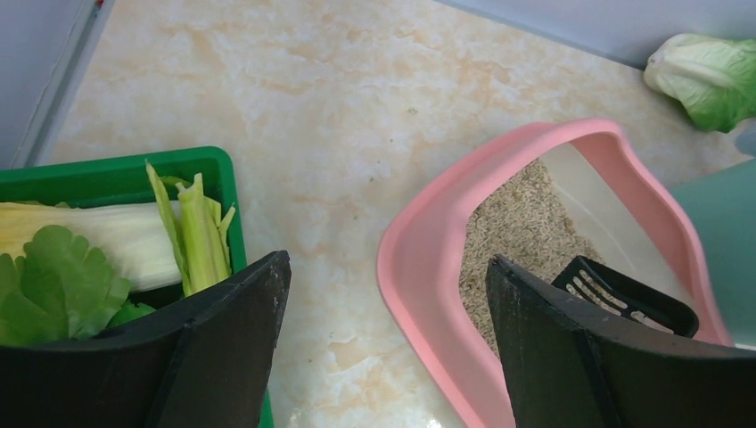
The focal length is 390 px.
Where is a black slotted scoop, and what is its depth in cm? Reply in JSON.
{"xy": [591, 281], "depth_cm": 37.6}
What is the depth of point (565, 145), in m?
0.417
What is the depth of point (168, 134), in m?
0.401
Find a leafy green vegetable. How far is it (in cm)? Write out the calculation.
Position in the image: (702, 66)
Edge pixels: (697, 126), (704, 35)
Apparent size = √((704 − 697)² + (126 − 35)²) = 91 px
Real size ≈ 11.9 cm
Distance from the camera = focal length × real size ÷ apparent size = 390 × 11.9 ÷ 91 = 51.0 cm
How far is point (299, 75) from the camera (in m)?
0.449
